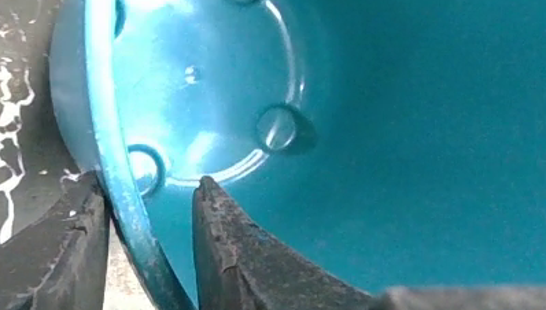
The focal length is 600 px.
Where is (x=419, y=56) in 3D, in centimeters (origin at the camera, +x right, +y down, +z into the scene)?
(6.7, -4.7, 29.4)

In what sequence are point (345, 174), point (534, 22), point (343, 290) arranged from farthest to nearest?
point (345, 174) > point (534, 22) > point (343, 290)

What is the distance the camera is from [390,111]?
0.987 feet

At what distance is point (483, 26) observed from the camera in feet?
0.91

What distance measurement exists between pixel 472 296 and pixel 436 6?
266 millimetres

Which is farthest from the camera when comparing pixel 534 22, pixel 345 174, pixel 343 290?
pixel 345 174

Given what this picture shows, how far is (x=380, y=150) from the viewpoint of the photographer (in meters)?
0.30

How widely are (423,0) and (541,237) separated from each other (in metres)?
0.11

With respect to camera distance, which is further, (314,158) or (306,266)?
(314,158)

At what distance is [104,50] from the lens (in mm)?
124

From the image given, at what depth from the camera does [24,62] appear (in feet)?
1.20

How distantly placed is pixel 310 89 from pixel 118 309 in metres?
0.20

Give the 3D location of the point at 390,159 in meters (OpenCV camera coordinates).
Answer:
(0.053, 0.002, 0.295)

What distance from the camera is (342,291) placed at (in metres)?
0.08

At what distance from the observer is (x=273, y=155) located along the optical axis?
0.32 meters

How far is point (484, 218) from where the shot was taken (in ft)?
0.87

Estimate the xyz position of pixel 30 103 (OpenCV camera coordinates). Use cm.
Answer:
(-15.9, -3.3, 36.9)

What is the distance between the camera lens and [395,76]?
30.0cm

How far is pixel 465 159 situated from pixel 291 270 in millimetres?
206

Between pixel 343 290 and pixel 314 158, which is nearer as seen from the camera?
pixel 343 290

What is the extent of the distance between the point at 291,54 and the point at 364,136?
0.06 metres

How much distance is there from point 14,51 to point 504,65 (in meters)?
0.28

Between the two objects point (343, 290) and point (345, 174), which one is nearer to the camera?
point (343, 290)
